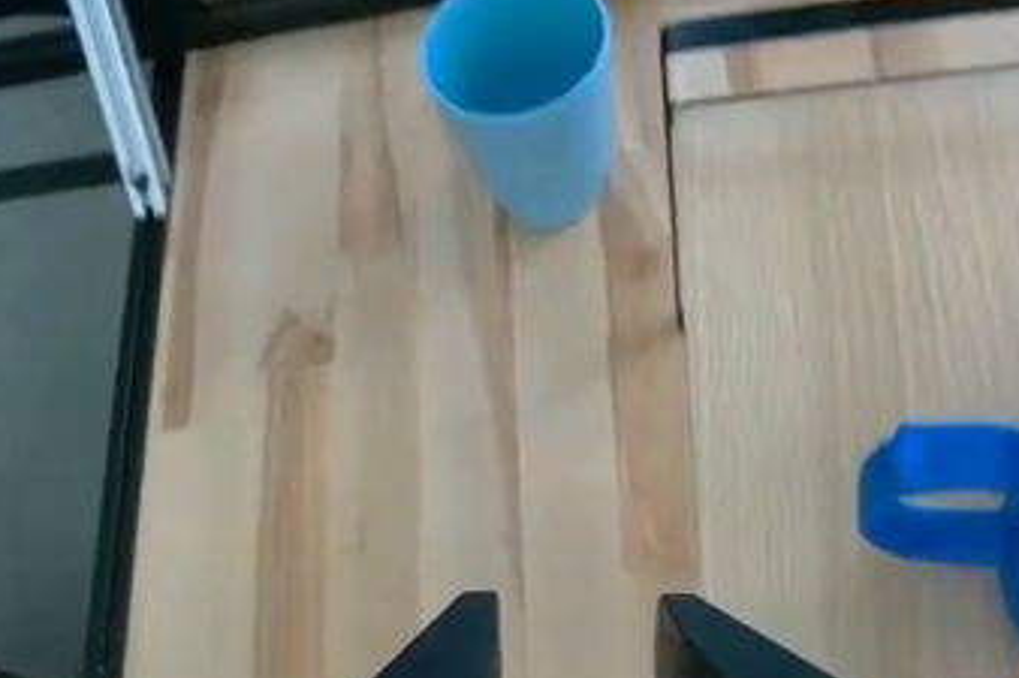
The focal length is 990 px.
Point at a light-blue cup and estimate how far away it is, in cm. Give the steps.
Pixel: (517, 52)
Endpoints: (436, 101), (611, 95)
Apparent size = √((611 - 436)² + (101 - 95)²) = 175 px
True size ≈ 7.4 cm
Distance from the camera = focal length · true size / apparent size = 990 · 7.4 / 175 = 41.9 cm
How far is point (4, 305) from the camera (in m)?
1.65
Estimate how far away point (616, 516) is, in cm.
42.8
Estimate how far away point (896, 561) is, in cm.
25.9
